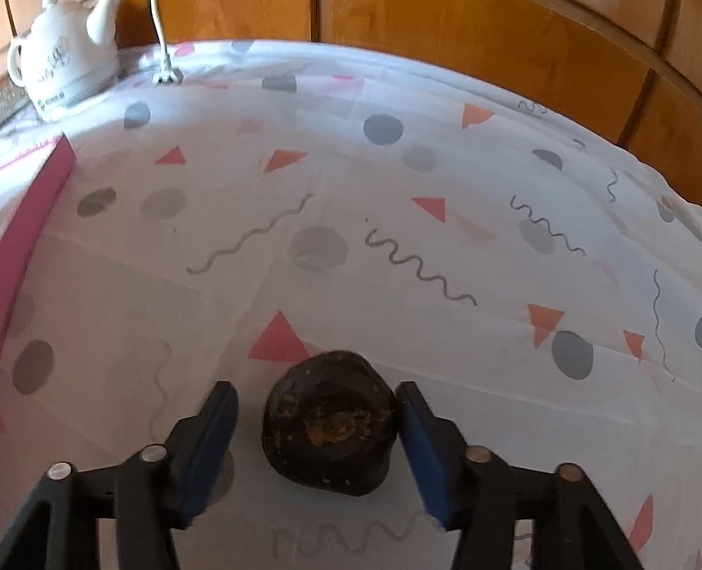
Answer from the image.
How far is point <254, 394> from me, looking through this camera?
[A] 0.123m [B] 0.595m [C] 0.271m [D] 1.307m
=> [A]
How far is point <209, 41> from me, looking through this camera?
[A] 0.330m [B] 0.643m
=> [A]
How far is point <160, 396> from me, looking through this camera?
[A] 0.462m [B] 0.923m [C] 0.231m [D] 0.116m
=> [D]
